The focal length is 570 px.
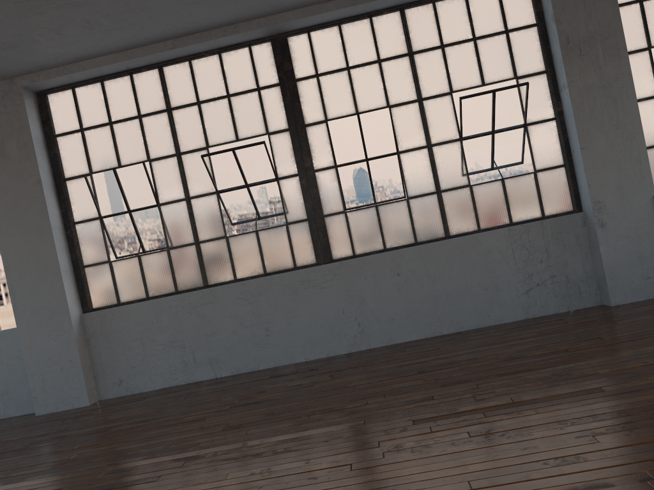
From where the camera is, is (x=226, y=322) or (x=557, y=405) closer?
(x=557, y=405)

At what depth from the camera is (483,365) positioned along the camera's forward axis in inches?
157

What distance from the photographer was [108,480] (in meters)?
3.19

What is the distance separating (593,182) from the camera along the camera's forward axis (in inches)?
201

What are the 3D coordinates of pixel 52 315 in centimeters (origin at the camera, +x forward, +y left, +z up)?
(552, 267, -53)

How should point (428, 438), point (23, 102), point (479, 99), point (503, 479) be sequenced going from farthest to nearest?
1. point (23, 102)
2. point (479, 99)
3. point (428, 438)
4. point (503, 479)

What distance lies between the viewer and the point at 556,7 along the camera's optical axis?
507cm

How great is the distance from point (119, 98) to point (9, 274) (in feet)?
6.70

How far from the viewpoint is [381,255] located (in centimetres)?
544

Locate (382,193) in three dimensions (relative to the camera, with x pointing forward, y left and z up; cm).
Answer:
(562, -55, 67)

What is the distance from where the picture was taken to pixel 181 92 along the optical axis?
18.4 feet

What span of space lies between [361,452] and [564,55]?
409 cm

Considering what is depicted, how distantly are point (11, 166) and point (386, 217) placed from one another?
3.68 metres

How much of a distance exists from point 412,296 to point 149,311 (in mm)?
2603

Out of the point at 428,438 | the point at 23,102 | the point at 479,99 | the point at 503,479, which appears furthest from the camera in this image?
the point at 23,102

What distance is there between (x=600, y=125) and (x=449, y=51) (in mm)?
1536

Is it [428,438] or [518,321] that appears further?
[518,321]

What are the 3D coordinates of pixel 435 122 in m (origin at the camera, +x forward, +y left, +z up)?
(5.43, -1.04, 1.33)

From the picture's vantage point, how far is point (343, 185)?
559cm

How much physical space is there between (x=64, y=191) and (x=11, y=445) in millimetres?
2474

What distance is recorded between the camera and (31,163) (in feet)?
18.0

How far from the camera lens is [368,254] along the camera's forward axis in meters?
5.49
